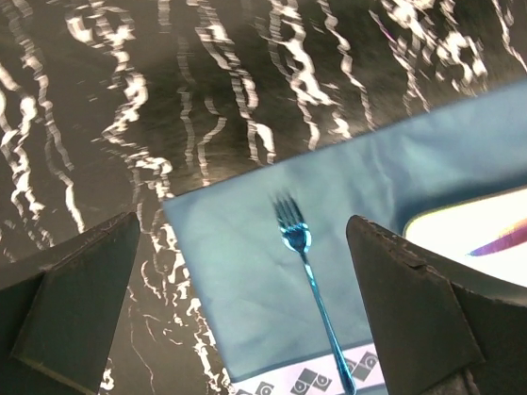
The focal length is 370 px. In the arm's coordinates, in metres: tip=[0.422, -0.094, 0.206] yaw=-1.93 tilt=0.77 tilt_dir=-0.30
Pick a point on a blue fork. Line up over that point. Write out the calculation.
Blue fork: at (293, 226)
Going straight down, the gripper lands at: (255, 178)
Gap right in the image ≈ 0.037 m
Gap up in the image ≈ -0.045 m
Image right, in the arm's axes = (cos(yaw), sin(yaw)) = (cos(-1.93), sin(-1.93)) = (-0.352, -0.936)
Image up, in the arm's axes = (-sin(yaw), cos(yaw)) = (0.936, -0.352)
Move = gap right × image right + gap up × image up = 0.037 × (-0.352, -0.936) + (-0.045) × (0.936, -0.352) = (-0.055, -0.019) m
Target = tip + move = (0.422, -0.094) + (-0.055, -0.019) = (0.367, -0.113) m
Length of the move = √((-0.055)² + (-0.019)²) = 0.058 m
Lined up to begin with (within 0.02 m)? 0.058 ≥ 0.02, so no
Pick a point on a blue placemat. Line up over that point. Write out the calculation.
Blue placemat: at (477, 146)
Going straight down, the gripper lands at: (255, 178)
Gap right in the image ≈ 0.197 m
Gap up in the image ≈ 0.032 m
Image right, in the arm's axes = (cos(yaw), sin(yaw)) = (cos(-1.93), sin(-1.93)) = (-0.352, -0.936)
Image up, in the arm's axes = (-sin(yaw), cos(yaw)) = (0.936, -0.352)
Move = gap right × image right + gap up × image up = 0.197 × (-0.352, -0.936) + 0.032 × (0.936, -0.352) = (-0.039, -0.196) m
Target = tip + move = (0.422, -0.094) + (-0.039, -0.196) = (0.383, -0.290) m
Length of the move = √((-0.039)² + (-0.196)²) = 0.200 m
Lined up to begin with (within 0.02 m)? 0.200 ≥ 0.02, so no
